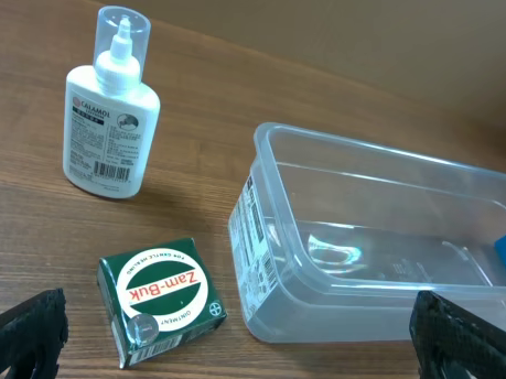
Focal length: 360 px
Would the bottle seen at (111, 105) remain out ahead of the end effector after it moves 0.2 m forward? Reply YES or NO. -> NO
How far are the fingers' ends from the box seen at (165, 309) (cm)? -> 13.0 cm
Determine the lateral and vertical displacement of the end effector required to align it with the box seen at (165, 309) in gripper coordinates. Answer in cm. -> Left: 4.4 cm, down: 8.8 cm
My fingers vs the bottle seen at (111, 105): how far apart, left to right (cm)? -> Left: 8.1 cm
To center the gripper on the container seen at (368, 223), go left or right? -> Right
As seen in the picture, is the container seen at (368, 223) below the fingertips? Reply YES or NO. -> NO
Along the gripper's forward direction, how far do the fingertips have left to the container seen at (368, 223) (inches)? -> 9.3 in
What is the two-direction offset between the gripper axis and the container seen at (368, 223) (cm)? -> Right: 12.9 cm, down: 12.5 cm
